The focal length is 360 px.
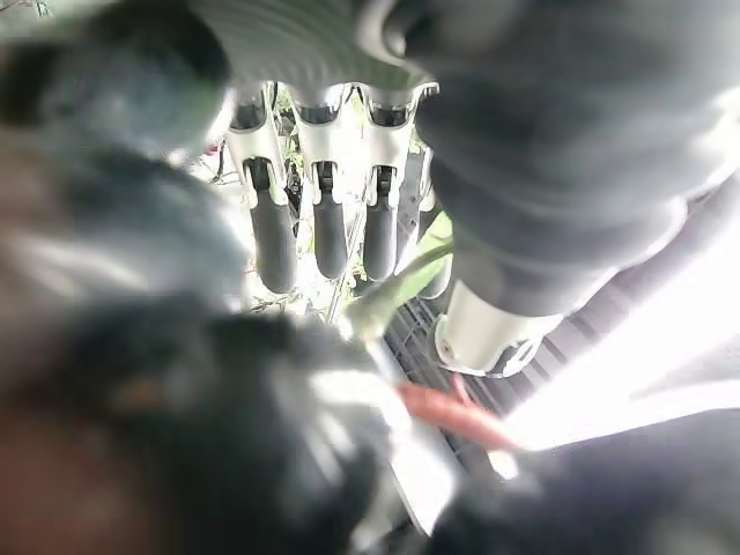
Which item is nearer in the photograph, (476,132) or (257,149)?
(476,132)

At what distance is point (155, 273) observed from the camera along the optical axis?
0.202 feet

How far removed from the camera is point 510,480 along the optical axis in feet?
0.200

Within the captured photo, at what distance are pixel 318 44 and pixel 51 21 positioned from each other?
48 mm

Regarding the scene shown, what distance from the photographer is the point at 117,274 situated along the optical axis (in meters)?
0.059

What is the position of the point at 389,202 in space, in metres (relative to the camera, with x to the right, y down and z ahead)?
(0.005, -0.042, 0.159)

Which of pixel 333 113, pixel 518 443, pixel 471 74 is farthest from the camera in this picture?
pixel 333 113

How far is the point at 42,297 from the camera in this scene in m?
0.053

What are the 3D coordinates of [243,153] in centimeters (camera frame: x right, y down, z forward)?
(-5.2, -5.6, 14.0)

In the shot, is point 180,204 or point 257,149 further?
point 257,149

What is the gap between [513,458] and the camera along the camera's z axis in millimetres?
71

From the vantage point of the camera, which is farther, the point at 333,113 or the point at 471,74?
the point at 333,113

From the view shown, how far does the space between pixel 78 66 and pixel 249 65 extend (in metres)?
0.031

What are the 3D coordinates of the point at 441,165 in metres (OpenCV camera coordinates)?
(0.012, -0.026, 0.072)

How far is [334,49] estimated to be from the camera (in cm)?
7.3

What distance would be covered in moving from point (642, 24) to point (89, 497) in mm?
92

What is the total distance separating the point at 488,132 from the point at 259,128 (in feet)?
0.350

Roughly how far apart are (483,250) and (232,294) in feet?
0.174

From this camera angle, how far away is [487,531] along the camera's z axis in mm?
57

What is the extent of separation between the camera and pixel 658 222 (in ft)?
0.217

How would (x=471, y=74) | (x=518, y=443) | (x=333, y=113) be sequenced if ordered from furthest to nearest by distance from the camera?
(x=333, y=113)
(x=518, y=443)
(x=471, y=74)

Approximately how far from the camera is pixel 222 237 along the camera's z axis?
0.236 feet

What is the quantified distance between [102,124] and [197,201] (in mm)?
19
